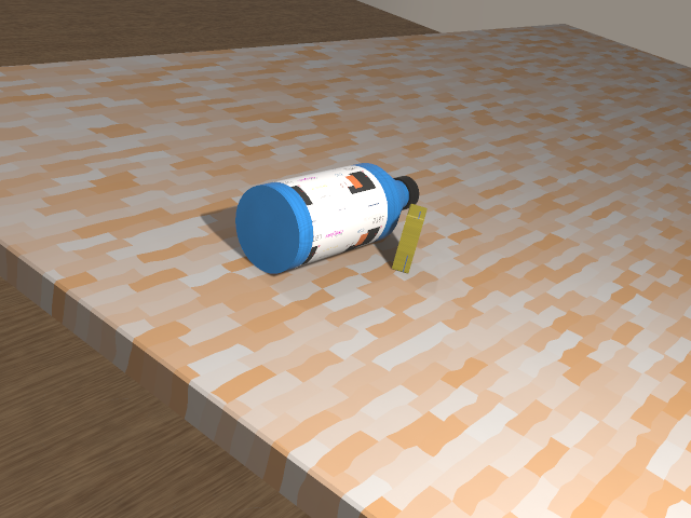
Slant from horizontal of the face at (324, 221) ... 63 degrees
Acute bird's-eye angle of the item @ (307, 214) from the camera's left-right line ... 49 degrees
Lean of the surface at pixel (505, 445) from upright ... 90 degrees
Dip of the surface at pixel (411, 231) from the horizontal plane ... 90 degrees
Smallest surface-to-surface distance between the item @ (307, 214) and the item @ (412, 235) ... 0.006 m
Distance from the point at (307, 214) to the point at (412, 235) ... 0.105 m
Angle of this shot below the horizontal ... 27 degrees
